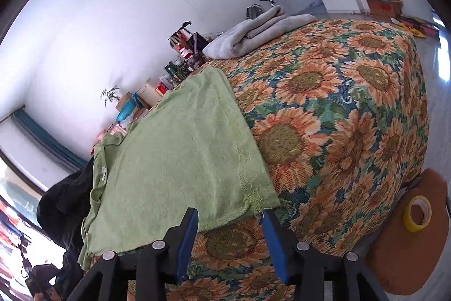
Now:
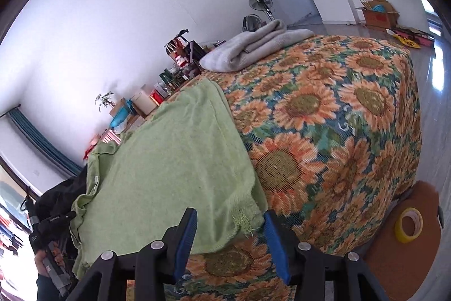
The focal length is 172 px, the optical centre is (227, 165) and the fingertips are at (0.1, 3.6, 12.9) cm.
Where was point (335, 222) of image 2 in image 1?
[343, 203]
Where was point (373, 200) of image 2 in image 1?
[381, 182]
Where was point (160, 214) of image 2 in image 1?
[163, 195]
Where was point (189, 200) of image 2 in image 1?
[191, 179]
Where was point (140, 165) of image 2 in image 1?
[144, 151]
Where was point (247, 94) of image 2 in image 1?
[250, 76]
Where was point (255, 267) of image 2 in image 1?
[258, 249]
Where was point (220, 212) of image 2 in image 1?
[222, 187]
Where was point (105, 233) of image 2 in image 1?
[110, 222]
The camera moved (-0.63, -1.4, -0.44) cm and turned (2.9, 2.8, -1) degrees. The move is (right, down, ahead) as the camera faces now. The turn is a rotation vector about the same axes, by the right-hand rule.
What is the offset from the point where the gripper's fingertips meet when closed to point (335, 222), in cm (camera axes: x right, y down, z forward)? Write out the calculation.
Match in image 1: (343, 203)
Lens distortion: too large to triangulate
Estimated depth ≈ 16.0 cm
Right of the camera ≈ 12.4 cm
Down from the camera ≈ 6.5 cm
Offset = (right, down, depth) − fingertips = (12.4, 6.5, 16.0) − (0.1, 3.6, 12.9) = (12.3, 2.9, 3.1) cm
Would closing now pinch that exact spot? no
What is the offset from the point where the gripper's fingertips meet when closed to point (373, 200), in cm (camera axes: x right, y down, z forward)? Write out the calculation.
Match in image 1: (381, 182)
Lens distortion: too large to triangulate
Estimated depth ≈ 17.3 cm
Right of the camera ≈ 20.6 cm
Down from the camera ≈ 5.0 cm
Offset = (right, down, depth) − fingertips = (20.6, 5.0, 17.3) − (0.1, 3.6, 12.9) = (20.5, 1.4, 4.4) cm
Would closing now pinch that exact spot? no
